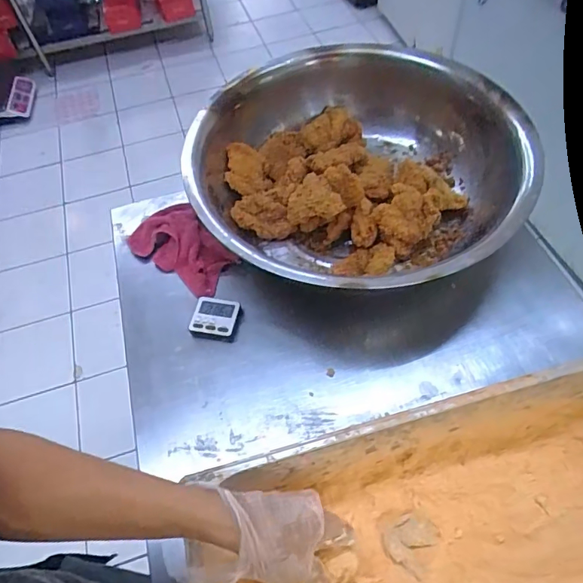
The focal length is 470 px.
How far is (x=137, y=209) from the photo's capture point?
0.951 m

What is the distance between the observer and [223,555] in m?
0.402

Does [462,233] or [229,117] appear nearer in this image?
[462,233]

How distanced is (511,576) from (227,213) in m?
0.672

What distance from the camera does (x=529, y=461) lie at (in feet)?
1.931

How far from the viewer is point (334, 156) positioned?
90.1 centimetres

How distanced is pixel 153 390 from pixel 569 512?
1.861 ft

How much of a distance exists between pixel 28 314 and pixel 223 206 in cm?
156.2

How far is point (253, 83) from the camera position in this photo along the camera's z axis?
3.002 feet

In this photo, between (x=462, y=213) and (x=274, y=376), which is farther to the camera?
(x=462, y=213)

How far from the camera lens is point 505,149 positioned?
2.496 feet

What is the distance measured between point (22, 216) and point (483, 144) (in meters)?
2.428

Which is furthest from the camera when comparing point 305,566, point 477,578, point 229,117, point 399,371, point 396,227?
point 229,117

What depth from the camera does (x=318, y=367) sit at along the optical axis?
0.714m

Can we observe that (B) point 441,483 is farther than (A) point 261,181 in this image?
No

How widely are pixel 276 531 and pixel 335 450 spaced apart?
12.7 cm

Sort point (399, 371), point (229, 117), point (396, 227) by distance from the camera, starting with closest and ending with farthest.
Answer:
point (399, 371) < point (396, 227) < point (229, 117)

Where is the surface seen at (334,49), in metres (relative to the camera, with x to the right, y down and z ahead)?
(0.082, -0.468, 0.915)

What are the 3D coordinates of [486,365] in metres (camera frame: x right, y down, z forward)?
(0.288, 0.110, 0.701)

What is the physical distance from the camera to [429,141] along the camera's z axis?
909 millimetres

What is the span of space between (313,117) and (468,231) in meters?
0.389

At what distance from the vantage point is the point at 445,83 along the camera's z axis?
85.1 centimetres

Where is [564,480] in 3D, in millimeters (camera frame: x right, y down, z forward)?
(332, 231, 576)
